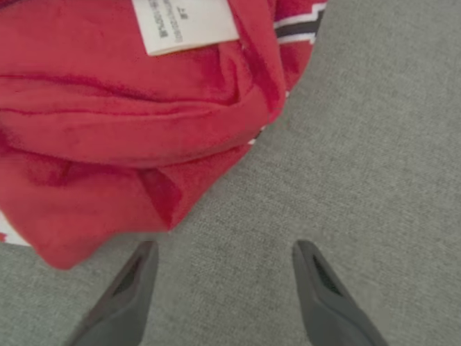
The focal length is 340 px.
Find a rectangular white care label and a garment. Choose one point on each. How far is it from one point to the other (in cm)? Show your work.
Rectangular white care label: pixel (187, 21), depth ≈ 11.1 cm
Garment: pixel (113, 128), depth ≈ 9.9 cm
Offset in the image plane ≈ 4.3 cm
Depth offset = 11.1 - 9.9 = 1.2 cm
Straight-line distance = √(offset in the image plane² + depth offset²) = √(4.3² + 1.2²) = 4.5 cm
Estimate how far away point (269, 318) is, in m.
0.12
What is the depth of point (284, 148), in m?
0.14
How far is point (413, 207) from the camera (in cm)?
13.5
